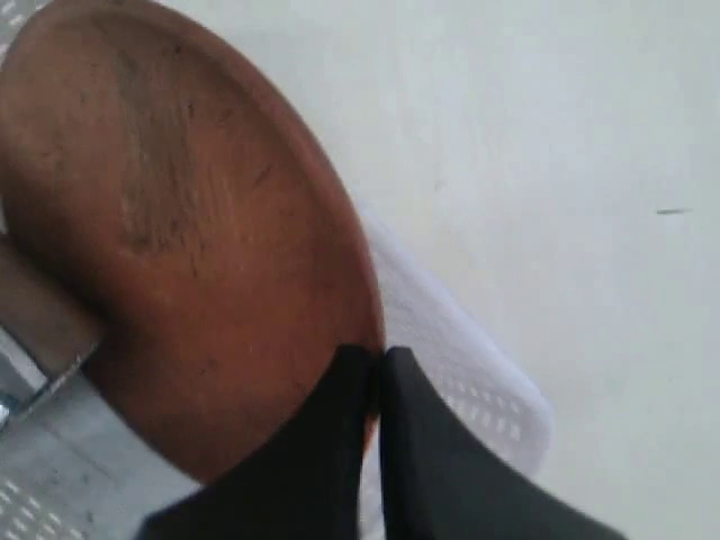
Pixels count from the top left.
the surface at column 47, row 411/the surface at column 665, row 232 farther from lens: The surface at column 665, row 232
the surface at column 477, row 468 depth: 7.2 centimetres
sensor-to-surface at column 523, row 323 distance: 28.0 centimetres
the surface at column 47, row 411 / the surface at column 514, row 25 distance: 26.5 centimetres
